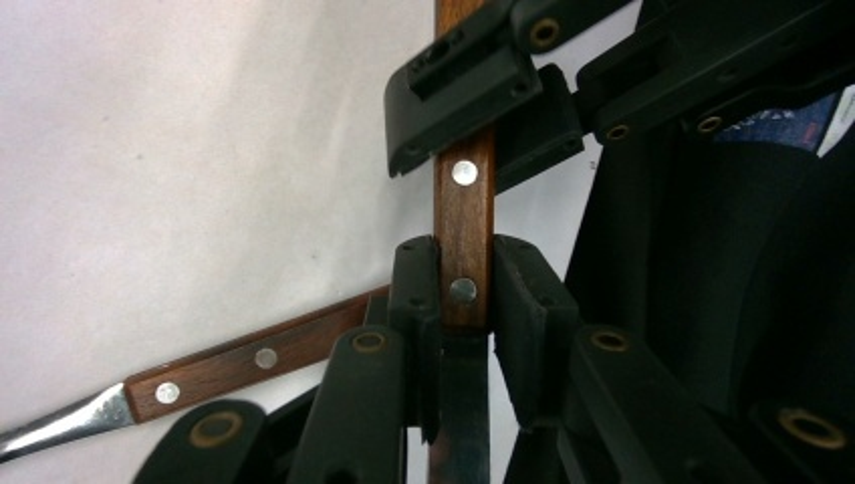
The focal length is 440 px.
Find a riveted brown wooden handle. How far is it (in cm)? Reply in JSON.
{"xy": [208, 374], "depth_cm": 12.0}
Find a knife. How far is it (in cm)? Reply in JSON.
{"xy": [293, 345], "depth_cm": 12.6}
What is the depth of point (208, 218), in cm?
12.8
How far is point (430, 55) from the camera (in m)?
0.08
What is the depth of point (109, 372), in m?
0.12
